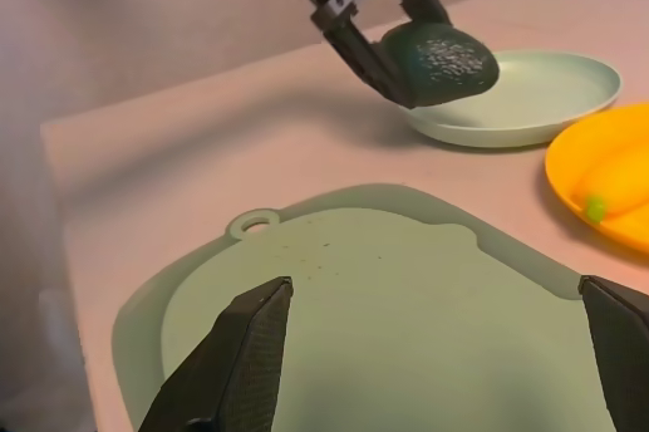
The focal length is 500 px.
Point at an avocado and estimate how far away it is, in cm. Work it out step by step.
Pixel: (447, 67)
Edge pixels: (420, 22), (466, 97)
Span in the image = √((466 − 420)² + (97 − 22)²) = 88 px
Actual span ≈ 6.4 cm
Depth = focal length × actual span ÷ span in the image = 500 × 6.4 ÷ 88 = 36.4 cm
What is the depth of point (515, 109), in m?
0.445
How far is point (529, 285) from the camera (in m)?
0.264
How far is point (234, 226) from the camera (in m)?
0.356
